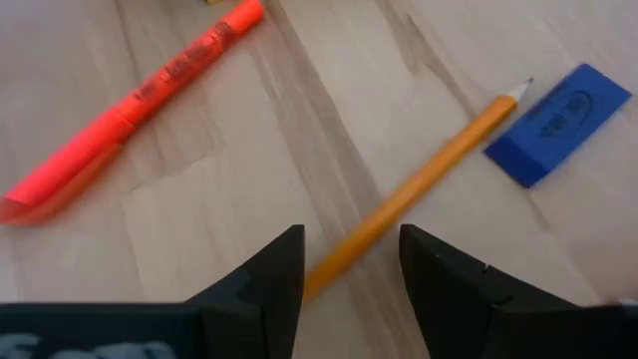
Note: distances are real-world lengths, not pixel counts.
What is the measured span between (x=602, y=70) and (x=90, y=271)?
21.0 centimetres

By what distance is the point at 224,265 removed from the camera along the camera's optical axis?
117 mm

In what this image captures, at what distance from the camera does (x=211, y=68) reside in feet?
0.461

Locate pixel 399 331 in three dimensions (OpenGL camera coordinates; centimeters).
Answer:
(2.6, -5.0, -10.5)

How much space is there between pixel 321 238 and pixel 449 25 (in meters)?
0.103

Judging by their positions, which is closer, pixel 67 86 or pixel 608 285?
pixel 608 285

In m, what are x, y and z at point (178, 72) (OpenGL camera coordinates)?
(-0.058, 0.045, -0.133)

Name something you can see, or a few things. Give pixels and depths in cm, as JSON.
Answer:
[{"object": "orange pencil", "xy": [419, 179], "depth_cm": 11.5}, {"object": "blue eraser", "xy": [558, 122], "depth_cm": 11.3}, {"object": "orange pen", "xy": [131, 100], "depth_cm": 13.0}]

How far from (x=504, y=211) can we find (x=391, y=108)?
56mm

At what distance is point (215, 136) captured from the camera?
0.431 feet

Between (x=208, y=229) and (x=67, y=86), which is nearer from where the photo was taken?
(x=208, y=229)

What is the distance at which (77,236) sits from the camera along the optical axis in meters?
0.125

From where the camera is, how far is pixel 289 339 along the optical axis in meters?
0.080

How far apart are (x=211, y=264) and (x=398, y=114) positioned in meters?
0.090

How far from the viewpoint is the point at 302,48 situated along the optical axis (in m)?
0.139

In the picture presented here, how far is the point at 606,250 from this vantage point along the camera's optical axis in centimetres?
10.6

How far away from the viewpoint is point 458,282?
0.069 m
